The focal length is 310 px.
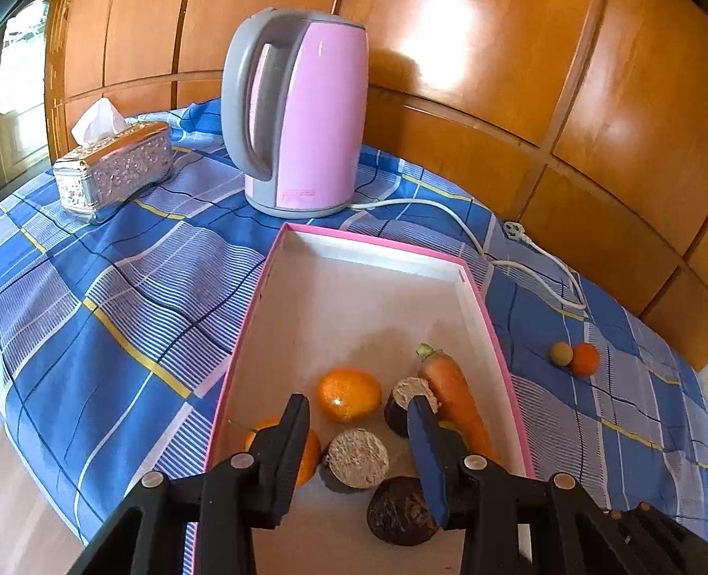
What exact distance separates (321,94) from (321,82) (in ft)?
0.041

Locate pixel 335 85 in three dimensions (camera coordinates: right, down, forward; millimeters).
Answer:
(-19, -204, 260)

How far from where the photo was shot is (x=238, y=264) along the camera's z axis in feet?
0.882

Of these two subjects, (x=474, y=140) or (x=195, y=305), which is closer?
(x=195, y=305)

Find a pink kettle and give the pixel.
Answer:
[305, 109]

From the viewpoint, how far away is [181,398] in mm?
159

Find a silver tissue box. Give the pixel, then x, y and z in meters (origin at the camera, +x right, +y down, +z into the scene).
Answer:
(115, 171), at (-0.306, -0.162, 0.288)

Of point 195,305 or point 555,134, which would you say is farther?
point 555,134

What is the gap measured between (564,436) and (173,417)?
0.305 m

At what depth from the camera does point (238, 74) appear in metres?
0.196

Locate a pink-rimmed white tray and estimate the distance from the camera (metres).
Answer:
(370,253), 0.293 metres

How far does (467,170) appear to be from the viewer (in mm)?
451

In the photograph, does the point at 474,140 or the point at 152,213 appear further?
the point at 474,140

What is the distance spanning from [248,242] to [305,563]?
0.912ft

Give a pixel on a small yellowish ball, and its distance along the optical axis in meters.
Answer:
(561, 353), 0.263 meters

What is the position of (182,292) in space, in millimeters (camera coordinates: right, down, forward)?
(-141, 1, 226)

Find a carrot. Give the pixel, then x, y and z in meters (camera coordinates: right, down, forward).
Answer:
(452, 393), at (0.062, 0.066, 0.178)

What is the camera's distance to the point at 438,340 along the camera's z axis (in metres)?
0.246

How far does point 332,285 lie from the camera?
0.267 metres

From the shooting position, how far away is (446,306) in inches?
10.93

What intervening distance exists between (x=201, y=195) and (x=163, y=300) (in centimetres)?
20.0

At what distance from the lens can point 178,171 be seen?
40.7 centimetres
